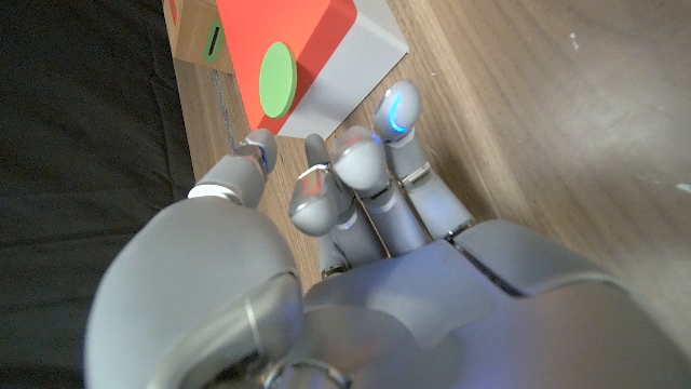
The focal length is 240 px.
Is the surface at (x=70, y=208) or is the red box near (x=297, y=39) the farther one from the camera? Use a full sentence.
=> Measured from the camera, the farther of the surface at (x=70, y=208) and the red box near (x=297, y=39) is the surface at (x=70, y=208).
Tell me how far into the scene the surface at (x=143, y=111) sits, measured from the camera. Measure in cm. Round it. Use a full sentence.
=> Seen from the camera, the surface at (x=143, y=111) lies at a depth of 63 cm.
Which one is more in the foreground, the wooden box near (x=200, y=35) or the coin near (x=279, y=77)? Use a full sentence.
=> The wooden box near (x=200, y=35) and the coin near (x=279, y=77) differ in depth, and the closer of them is the coin.
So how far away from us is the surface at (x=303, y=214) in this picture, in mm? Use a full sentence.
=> The estimated depth of the surface at (x=303, y=214) from the camera is 72 mm.
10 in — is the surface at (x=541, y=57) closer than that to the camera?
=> yes
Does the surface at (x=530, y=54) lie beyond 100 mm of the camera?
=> yes
